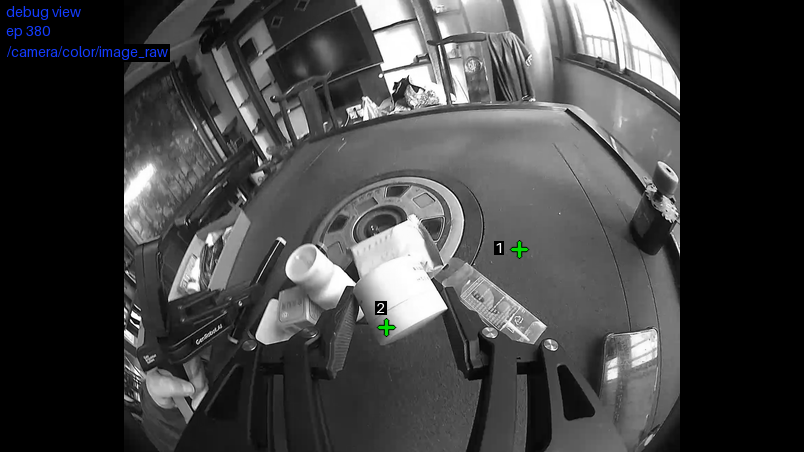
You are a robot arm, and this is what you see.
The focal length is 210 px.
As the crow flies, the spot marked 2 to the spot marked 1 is 15.1 cm.
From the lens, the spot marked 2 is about 9.4 cm away.
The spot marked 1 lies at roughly 18.1 cm from the camera.
